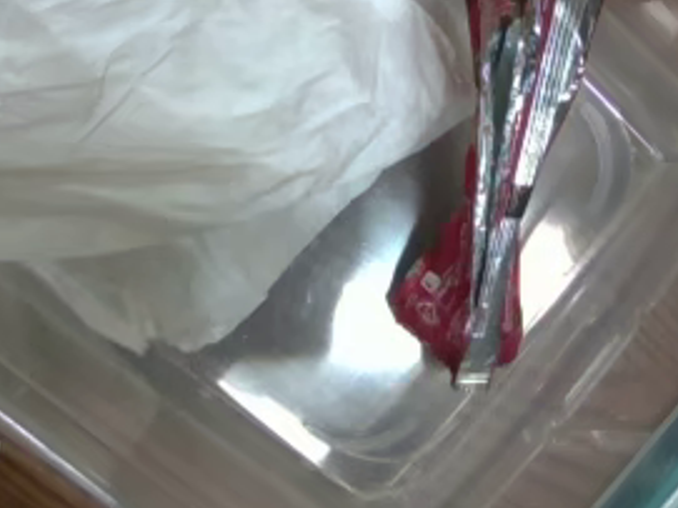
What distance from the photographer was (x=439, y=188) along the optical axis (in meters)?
0.271

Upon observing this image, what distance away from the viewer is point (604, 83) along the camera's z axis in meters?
0.275

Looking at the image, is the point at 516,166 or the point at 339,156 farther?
the point at 339,156

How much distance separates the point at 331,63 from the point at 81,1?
0.071 meters

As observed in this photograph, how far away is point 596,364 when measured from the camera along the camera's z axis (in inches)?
11.31

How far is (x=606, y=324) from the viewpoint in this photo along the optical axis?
0.287 m

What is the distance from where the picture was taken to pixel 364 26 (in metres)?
0.231

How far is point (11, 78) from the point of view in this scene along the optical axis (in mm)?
222

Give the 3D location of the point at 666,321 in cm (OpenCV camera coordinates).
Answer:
(11.9, 2.4, 29.2)

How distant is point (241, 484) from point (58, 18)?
15.5cm

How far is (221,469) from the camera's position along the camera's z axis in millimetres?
270

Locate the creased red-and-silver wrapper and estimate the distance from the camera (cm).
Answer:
(499, 158), 21.3 cm

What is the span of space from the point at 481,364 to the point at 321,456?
0.218 ft

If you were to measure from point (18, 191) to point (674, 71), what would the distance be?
0.202 m

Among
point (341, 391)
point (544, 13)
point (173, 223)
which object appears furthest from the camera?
point (341, 391)

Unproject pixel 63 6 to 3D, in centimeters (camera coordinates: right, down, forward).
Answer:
(-7.6, -6.8, 22.4)

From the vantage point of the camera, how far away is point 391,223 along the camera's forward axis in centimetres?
27.0

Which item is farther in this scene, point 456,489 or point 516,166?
point 456,489
